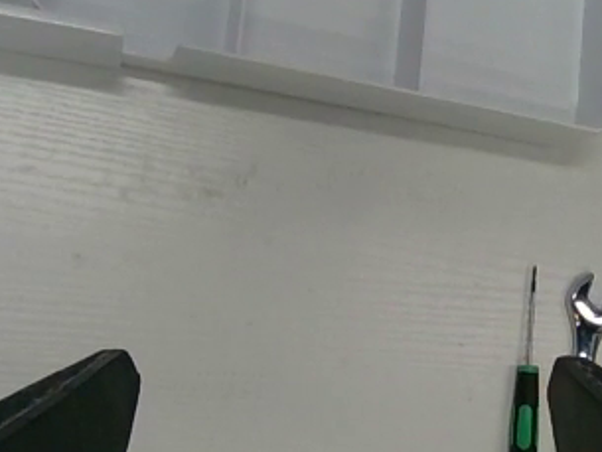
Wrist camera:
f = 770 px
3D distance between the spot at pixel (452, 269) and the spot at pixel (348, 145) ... 7.7 centimeters.
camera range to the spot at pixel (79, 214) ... 32.8 centimeters.
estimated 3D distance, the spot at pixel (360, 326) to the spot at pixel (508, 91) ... 13.8 centimeters.
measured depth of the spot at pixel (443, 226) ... 36.5 centimeters.
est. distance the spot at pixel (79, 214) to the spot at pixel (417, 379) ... 16.5 centimeters.
